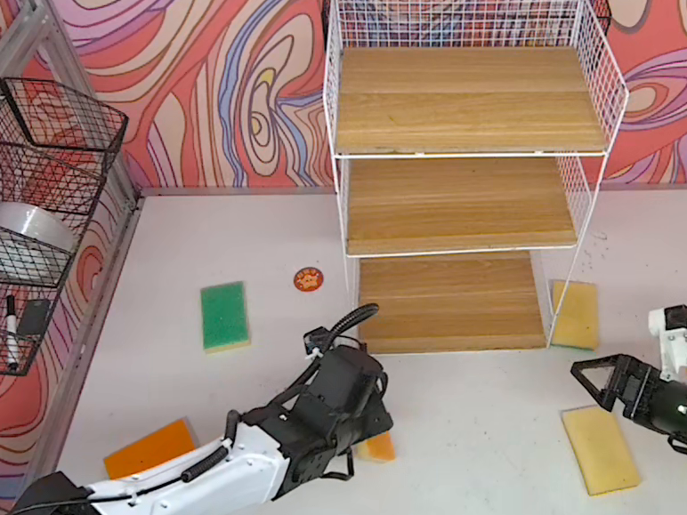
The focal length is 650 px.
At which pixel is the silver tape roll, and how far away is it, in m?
(25, 229), 0.740 m
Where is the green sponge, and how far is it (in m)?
(223, 306), 1.048 m
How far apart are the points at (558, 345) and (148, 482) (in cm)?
67.1
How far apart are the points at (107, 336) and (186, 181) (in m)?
0.354
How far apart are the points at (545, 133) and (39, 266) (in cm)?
59.3
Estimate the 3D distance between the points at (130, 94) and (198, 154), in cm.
15.6
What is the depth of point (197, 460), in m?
0.527
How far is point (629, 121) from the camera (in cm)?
118.5
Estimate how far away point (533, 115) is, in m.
0.738
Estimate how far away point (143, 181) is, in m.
1.250
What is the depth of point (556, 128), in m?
0.729
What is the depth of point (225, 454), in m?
0.559
